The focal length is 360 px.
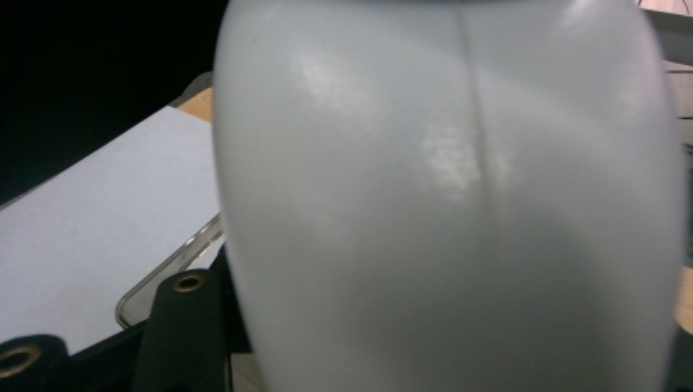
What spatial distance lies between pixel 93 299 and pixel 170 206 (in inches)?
3.91

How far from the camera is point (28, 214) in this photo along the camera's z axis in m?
0.341

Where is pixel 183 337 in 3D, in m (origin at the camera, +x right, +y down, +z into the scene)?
(-0.027, 0.023, 0.058)

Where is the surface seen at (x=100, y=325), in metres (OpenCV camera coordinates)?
(-0.186, 0.099, 0.267)

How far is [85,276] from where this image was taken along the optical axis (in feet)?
0.965

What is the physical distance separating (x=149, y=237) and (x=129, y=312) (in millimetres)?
141

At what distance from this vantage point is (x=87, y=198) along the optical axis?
1.156 ft

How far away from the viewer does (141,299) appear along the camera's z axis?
19.8 centimetres

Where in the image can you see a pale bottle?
[450, 196]

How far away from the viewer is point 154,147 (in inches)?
15.70

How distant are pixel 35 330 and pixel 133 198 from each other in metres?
0.132

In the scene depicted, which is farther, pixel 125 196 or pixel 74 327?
pixel 125 196

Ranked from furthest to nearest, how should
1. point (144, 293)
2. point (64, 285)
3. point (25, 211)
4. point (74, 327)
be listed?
point (25, 211)
point (64, 285)
point (74, 327)
point (144, 293)

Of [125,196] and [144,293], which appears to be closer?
[144,293]

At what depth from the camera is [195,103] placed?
47.5 centimetres

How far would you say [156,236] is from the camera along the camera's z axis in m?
0.319

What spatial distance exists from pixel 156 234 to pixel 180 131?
148 millimetres

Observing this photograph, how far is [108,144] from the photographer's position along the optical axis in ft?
1.338
